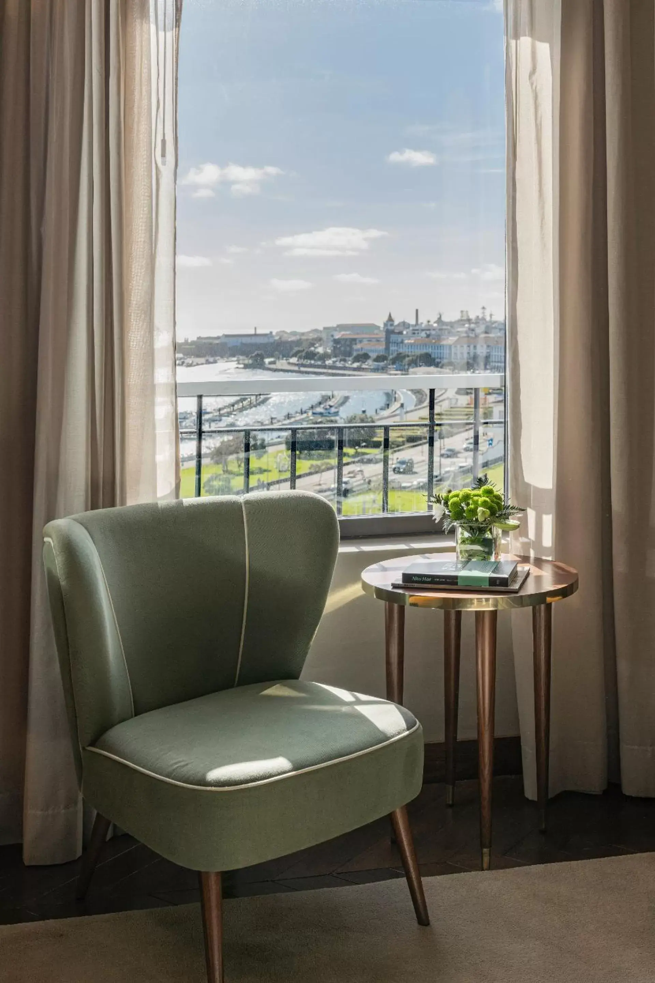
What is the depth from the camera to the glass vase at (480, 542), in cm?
249.2
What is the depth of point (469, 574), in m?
2.31
